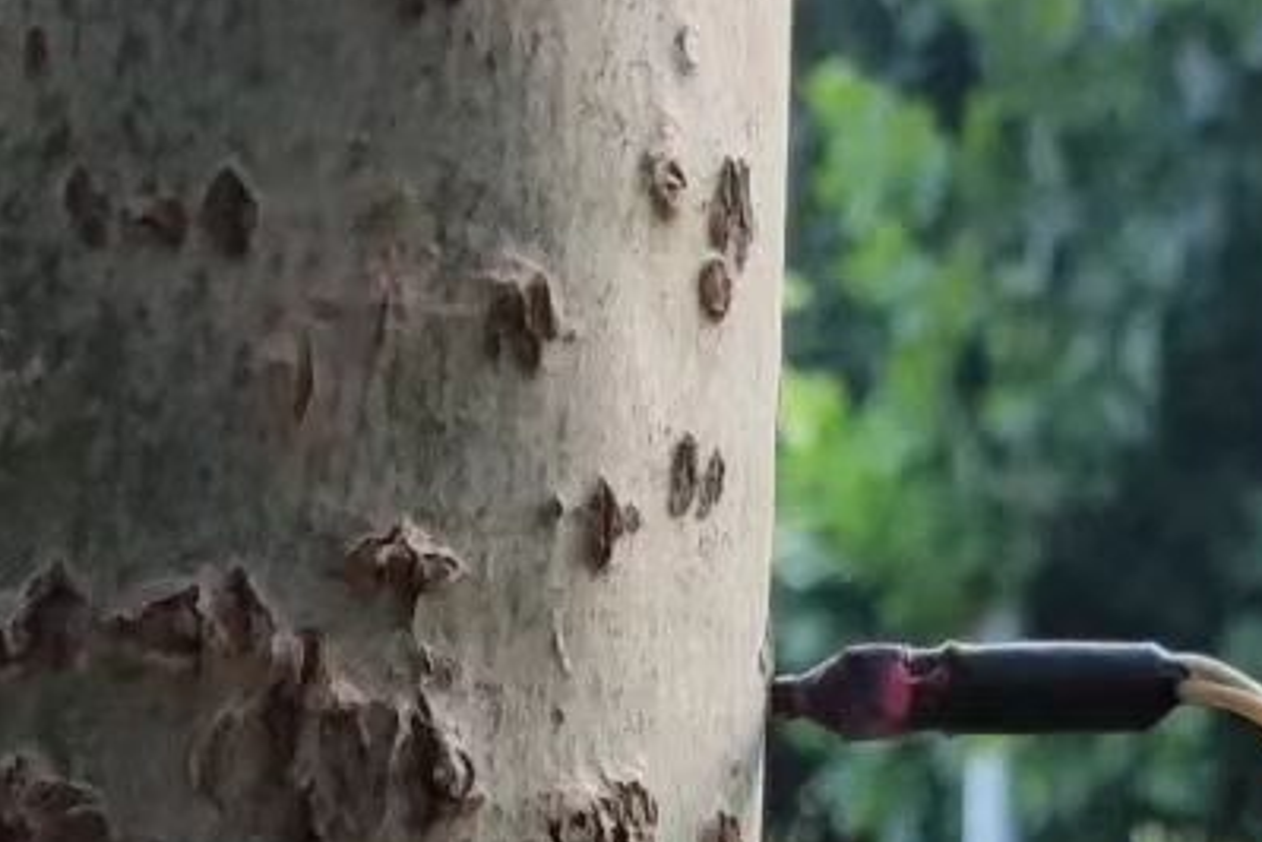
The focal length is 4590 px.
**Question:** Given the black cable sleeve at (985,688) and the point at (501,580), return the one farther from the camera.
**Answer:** black cable sleeve at (985,688)

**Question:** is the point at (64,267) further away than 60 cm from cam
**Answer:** No

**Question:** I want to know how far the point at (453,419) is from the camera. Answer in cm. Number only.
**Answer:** 41.4

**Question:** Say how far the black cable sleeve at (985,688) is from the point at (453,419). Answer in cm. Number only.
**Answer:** 11.5

